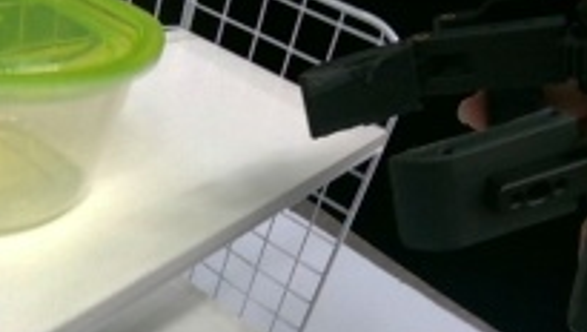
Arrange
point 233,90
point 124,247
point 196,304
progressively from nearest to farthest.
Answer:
point 124,247, point 233,90, point 196,304

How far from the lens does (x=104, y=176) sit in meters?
0.235

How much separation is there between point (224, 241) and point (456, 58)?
0.105m

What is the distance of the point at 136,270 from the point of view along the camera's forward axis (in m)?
0.195

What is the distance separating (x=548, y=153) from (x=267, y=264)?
1.367ft

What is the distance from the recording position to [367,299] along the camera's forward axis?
553mm

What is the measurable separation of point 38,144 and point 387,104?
0.118 meters

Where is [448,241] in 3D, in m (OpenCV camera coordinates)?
(0.034, 0.017, 0.146)

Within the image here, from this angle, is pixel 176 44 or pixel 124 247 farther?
pixel 176 44

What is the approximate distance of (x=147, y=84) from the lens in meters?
0.319

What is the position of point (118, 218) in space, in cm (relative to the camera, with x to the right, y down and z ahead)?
(-6.2, 1.9, 21.5)

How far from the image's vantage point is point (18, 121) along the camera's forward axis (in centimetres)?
16.8

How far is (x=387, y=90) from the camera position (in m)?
0.221

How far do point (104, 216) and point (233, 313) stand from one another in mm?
263

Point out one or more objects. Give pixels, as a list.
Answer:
- wire basket [296, 1]

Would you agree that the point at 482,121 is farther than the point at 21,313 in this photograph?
Yes

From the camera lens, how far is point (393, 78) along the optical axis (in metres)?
0.220

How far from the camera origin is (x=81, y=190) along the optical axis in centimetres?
21.1
